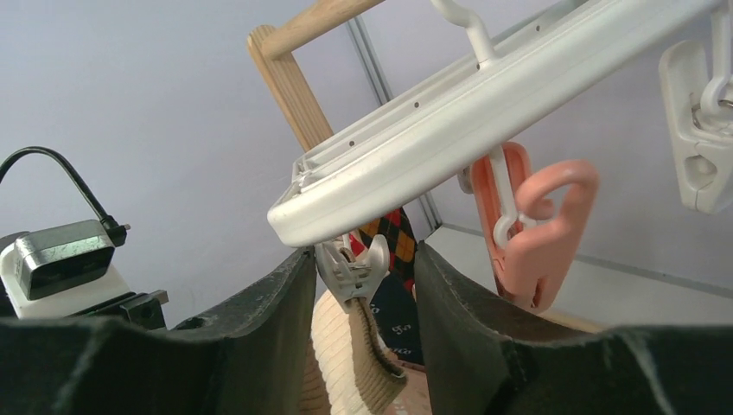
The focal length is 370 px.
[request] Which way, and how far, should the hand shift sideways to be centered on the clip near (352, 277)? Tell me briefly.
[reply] Something like 0.6 cm left.
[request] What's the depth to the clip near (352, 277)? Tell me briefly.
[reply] The depth is 15.8 cm.
